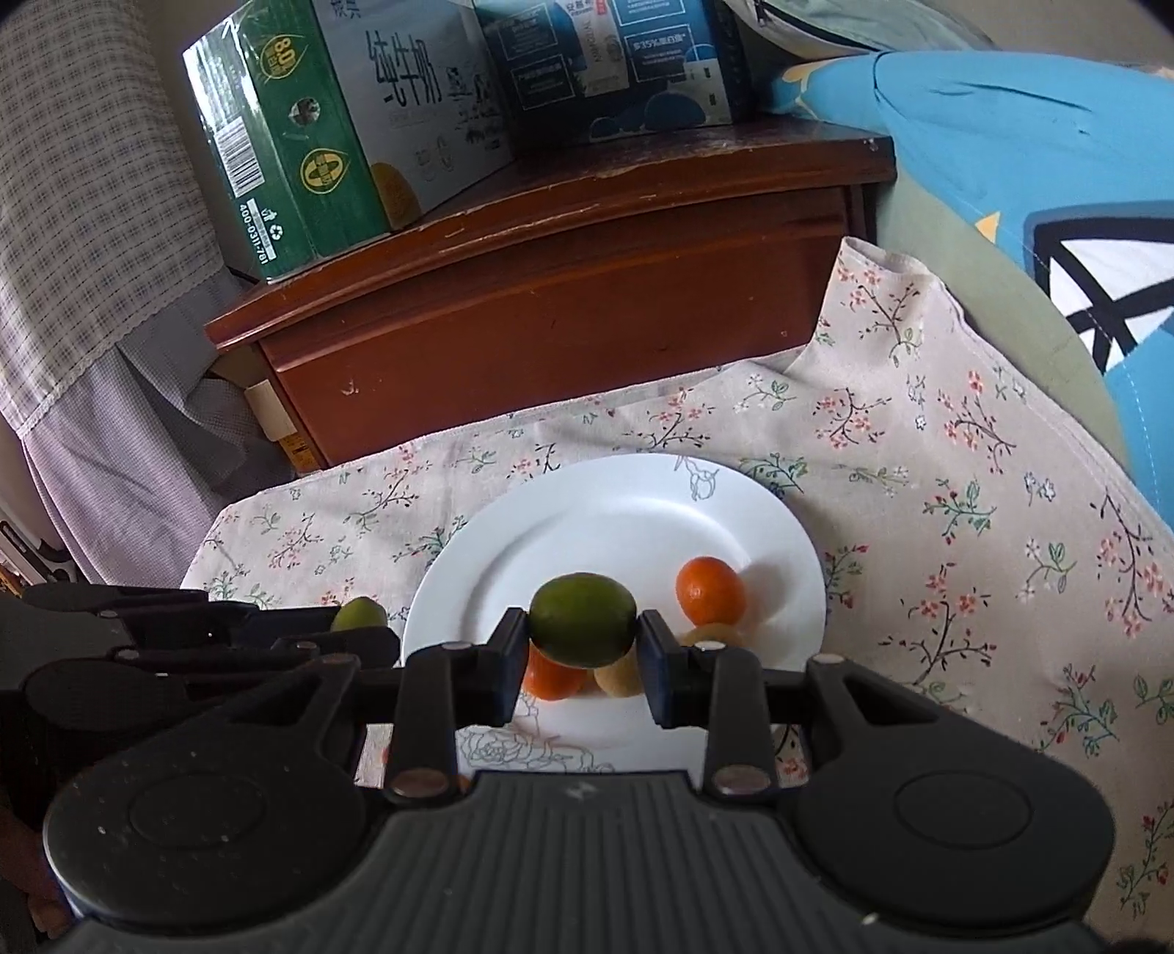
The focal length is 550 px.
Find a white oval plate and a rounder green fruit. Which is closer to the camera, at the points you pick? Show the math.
White oval plate: at (629, 518), depth ≈ 29.9 cm
Rounder green fruit: at (580, 614), depth ≈ 13.9 cm
Compare the depths: 13.9 < 29.9
Answer: rounder green fruit
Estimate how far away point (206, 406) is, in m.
0.502
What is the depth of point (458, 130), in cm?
38.3
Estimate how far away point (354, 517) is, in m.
0.376
